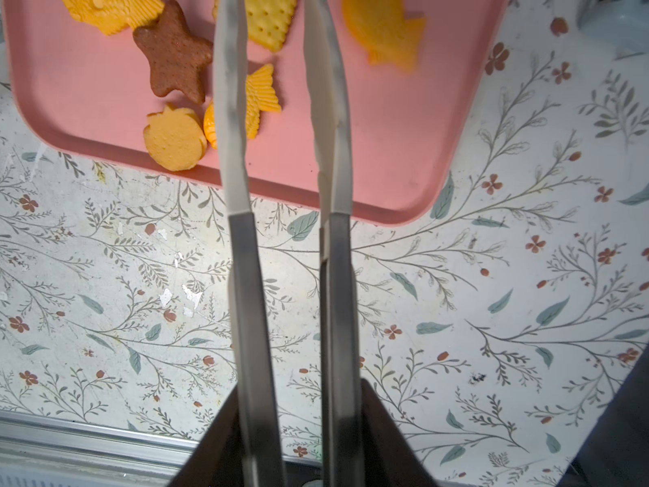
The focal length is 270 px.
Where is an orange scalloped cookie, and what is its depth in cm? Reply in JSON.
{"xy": [176, 143], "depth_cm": 19.0}
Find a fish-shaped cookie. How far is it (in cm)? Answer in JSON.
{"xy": [387, 34], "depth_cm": 17.1}
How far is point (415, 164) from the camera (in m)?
0.20
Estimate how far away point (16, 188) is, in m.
0.22
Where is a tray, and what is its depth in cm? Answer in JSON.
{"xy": [84, 97], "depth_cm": 19.8}
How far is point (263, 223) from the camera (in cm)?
22.4
